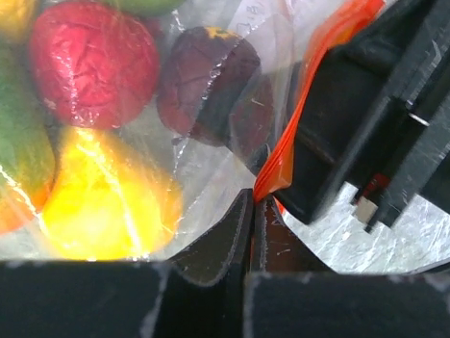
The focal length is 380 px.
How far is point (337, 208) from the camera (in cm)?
36.5
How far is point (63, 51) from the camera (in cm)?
17.9
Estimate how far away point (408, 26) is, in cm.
12.8
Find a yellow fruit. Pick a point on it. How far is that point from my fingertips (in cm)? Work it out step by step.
Where the fingertips would meet: at (258, 199), depth: about 14.9 cm
Yellow fruit: at (113, 207), depth: about 20.2 cm
Ahead = object depth - fingertip depth = 20.2 - 14.9 = 5.3 cm
Right of the fingertips: about -8.0 cm
Down from the fingertips: about 1.1 cm
Distance = sqrt(ahead^2 + right^2 + down^2) = sqrt(5.3^2 + (-8.0)^2 + 1.1^2) = 9.7 cm
